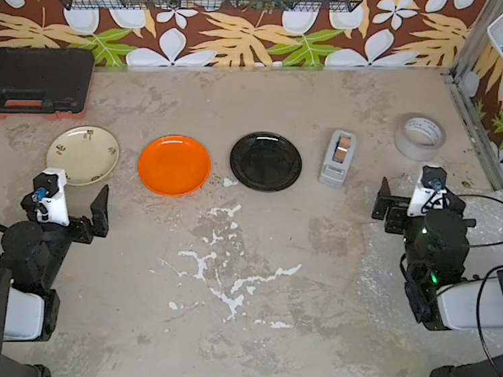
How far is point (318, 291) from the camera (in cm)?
89.3
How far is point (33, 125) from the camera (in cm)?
111.2
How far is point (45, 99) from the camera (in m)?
1.094
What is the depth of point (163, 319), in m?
0.857
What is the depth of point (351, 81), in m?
1.213
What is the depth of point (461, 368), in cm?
64.5
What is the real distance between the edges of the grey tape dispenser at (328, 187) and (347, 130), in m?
0.128
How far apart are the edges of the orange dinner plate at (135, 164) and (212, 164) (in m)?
0.164
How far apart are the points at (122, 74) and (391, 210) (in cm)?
69.9
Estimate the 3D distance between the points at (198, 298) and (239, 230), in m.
0.152
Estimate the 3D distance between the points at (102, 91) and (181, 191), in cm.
34.9
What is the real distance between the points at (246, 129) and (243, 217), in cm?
21.3
